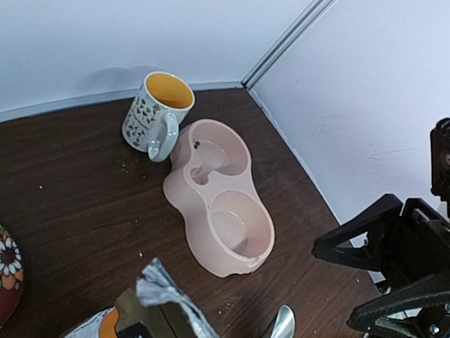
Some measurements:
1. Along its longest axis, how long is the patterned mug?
Roughly 0.139 m
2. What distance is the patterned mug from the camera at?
Roughly 0.438 m
